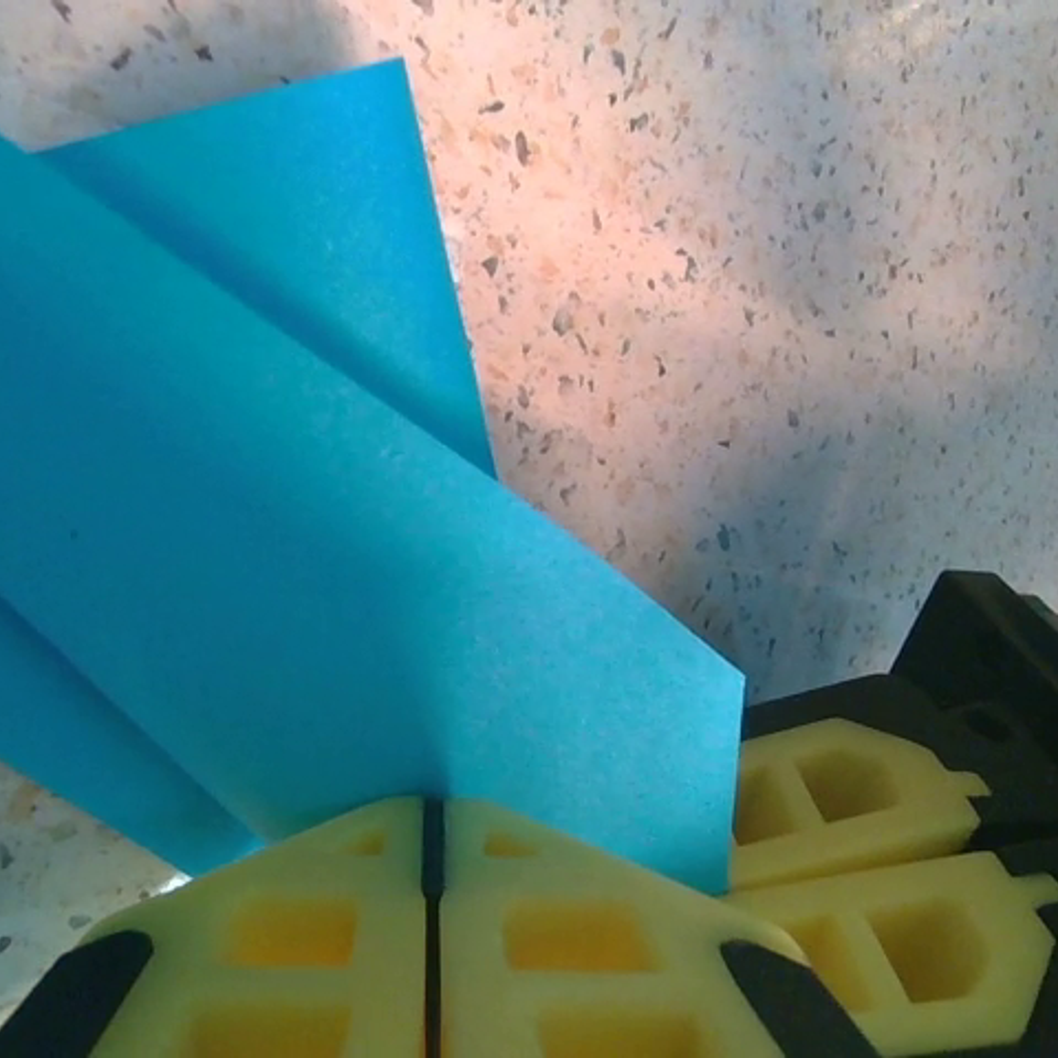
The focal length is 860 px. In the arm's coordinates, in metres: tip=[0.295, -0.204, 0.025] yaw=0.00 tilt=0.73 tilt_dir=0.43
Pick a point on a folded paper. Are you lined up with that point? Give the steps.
Folded paper: at (228, 508)
Where the gripper would land, going straight down: (351, 785)
Gap right in the image ~ -0.020 m
Gap up in the image ~ 0.039 m
Image right, in the arm's axes = (cos(yaw), sin(yaw)) = (cos(0.00), sin(0.00)) = (1.000, 0.000)
Image up, in the arm's axes = (-sin(yaw), cos(yaw)) = (0.000, 1.000)
Move = gap right * image right + gap up * image up = -0.020 * (1.000, 0.000) + 0.039 * (0.000, 1.000) = (-0.020, 0.039) m
Goal = tip + move = (0.295, -0.204) + (-0.020, 0.039) = (0.275, -0.165) m
Length of the move = sqrt((-0.020)**2 + 0.039**2) = 0.044 m
Lined up (within 0.02 m)? 0.044 >= 0.02, so no
